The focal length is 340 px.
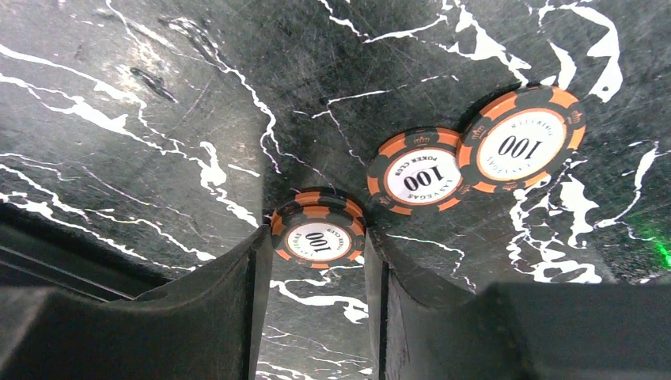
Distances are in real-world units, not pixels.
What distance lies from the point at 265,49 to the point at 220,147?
0.040 m

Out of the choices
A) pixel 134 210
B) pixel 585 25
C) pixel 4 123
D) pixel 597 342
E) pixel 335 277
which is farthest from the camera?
pixel 335 277

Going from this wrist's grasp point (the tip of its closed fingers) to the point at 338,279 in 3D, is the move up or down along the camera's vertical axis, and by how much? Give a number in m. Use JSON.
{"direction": "down", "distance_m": 0.027}

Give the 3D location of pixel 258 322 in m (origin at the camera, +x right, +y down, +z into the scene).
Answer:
(-0.028, 0.046, 0.121)

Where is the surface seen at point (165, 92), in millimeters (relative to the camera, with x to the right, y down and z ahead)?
(-51, -30, 102)

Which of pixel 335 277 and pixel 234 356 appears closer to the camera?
pixel 234 356

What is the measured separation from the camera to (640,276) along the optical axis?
174 mm

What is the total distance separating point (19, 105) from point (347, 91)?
0.103m

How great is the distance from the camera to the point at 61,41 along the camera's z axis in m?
0.092

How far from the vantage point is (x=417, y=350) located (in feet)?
0.205

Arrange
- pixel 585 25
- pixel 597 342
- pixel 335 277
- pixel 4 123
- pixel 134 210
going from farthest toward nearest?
pixel 335 277
pixel 134 210
pixel 4 123
pixel 585 25
pixel 597 342

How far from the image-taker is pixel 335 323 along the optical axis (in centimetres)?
21.8

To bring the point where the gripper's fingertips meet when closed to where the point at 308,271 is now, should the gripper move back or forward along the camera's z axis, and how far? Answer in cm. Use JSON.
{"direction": "forward", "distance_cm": 2.5}

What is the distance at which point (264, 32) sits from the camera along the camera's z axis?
90mm

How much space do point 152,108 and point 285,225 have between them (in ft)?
0.204

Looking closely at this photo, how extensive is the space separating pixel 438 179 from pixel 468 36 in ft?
0.161

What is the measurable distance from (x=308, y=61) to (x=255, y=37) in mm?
15

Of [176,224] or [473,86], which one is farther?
[176,224]

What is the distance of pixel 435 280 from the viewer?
8.7 centimetres

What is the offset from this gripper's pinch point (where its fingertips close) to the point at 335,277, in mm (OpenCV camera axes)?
(8, 26, 29)

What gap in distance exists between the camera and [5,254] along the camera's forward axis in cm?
13.3

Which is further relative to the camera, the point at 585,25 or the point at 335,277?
the point at 335,277

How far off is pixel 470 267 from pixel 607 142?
82mm

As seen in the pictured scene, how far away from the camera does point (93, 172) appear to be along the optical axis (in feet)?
0.415

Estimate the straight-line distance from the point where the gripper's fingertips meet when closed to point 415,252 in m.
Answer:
0.048

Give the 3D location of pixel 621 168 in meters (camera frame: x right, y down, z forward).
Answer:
(0.102, -0.009, 0.122)

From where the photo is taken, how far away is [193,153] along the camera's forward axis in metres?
0.119
